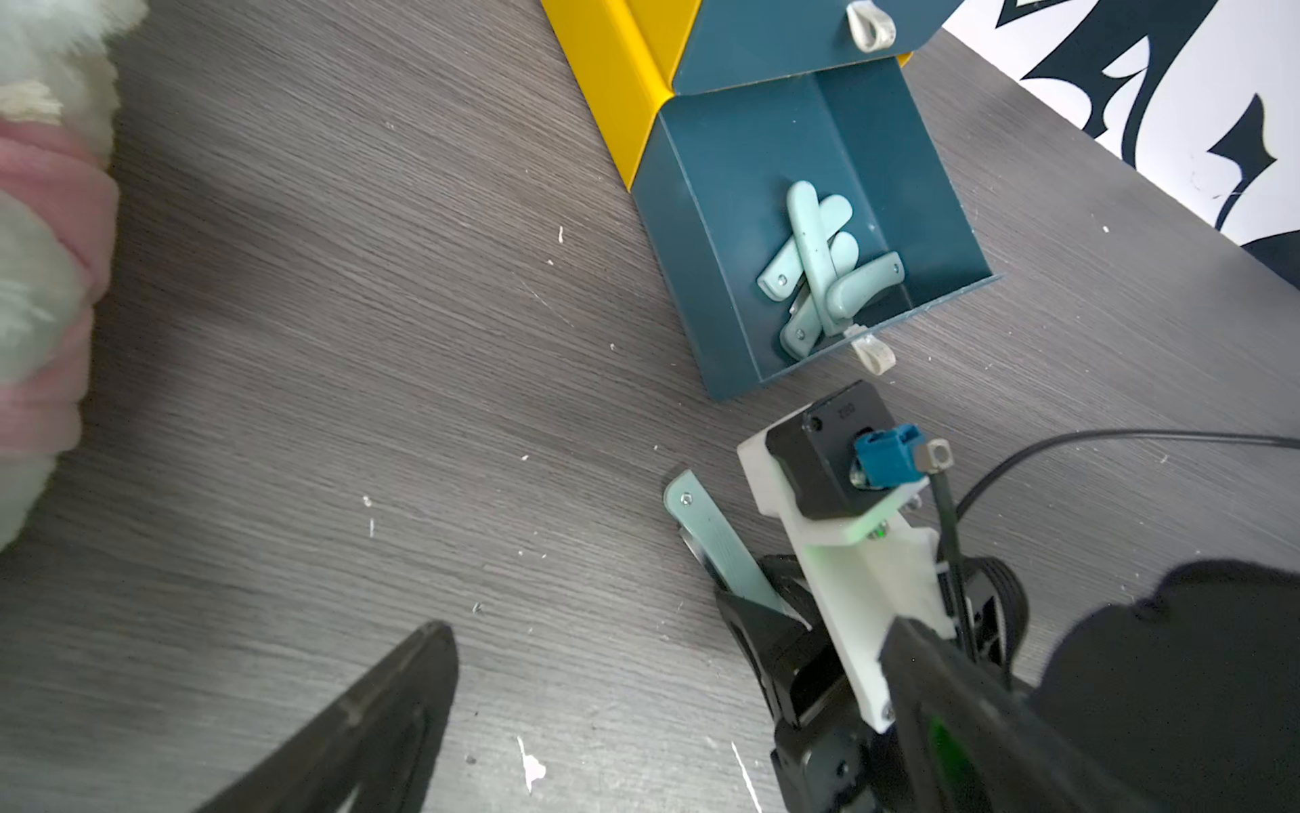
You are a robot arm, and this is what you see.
[INFO] lens-to-blue connector distance: 13.3 centimeters
[INFO] the blue connector measured width: 1.6 centimeters
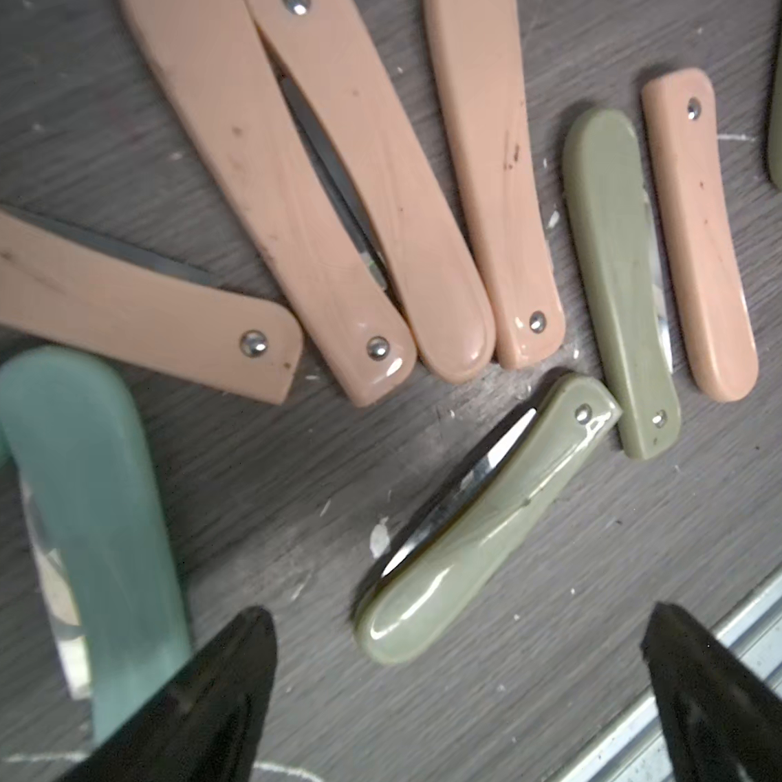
[INFO] lens-to-teal knife at (87, 490) distance: 9.7 centimeters
[INFO] the olive knife at (487, 520) measured width: 2.8 centimeters
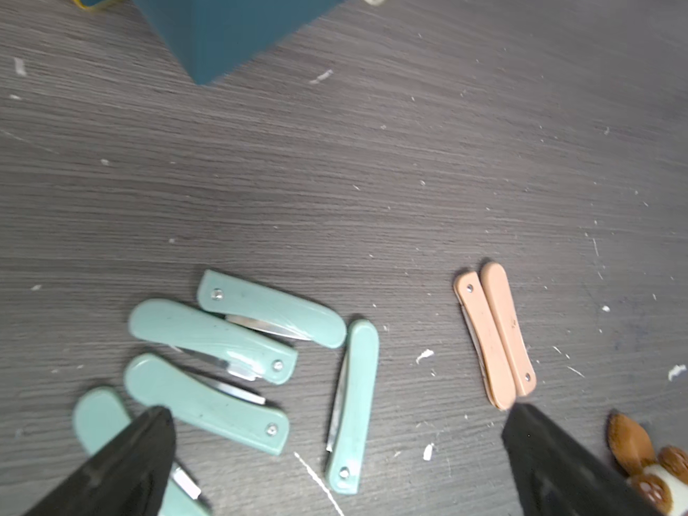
[INFO] lens-to-lone knife distance: 22.9 centimeters
